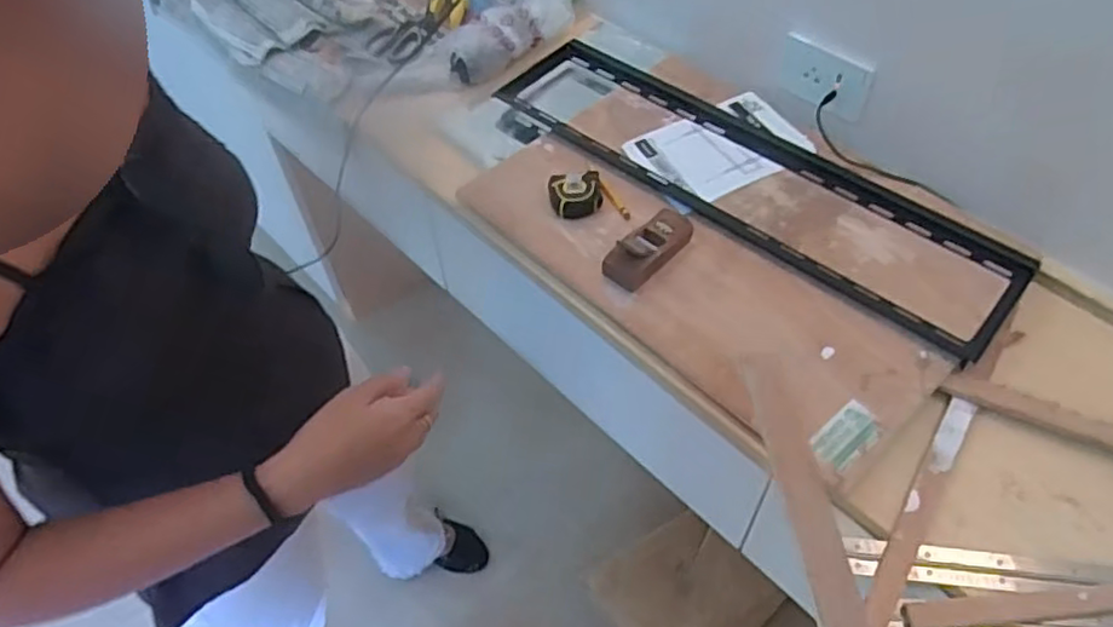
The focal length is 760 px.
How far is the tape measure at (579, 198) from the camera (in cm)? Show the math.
Opposite edges: (547, 194), (603, 194)
Actual span ≈ 6.5 cm
Span in pixels = 603 - 547 = 56 px
Depth = focal length · actual span / span in pixels = 760 · 6.5 / 56 = 88.2 cm
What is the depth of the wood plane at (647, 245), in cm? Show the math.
Opposite edges: (611, 280), (683, 215)
Actual span ≈ 10.7 cm
Span in pixels = √((683 - 611)² + (280 - 215)²) = 97 px
Depth = focal length · actual span / span in pixels = 760 · 10.7 / 97 = 83.8 cm
